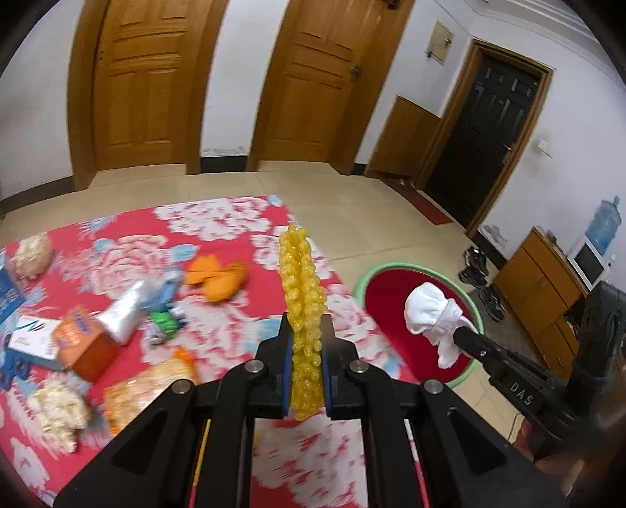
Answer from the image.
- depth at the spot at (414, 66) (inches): 58
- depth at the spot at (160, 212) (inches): 12
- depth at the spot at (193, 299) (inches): 9
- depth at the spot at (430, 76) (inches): 62
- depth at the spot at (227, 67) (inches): 41
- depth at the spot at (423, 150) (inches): 87
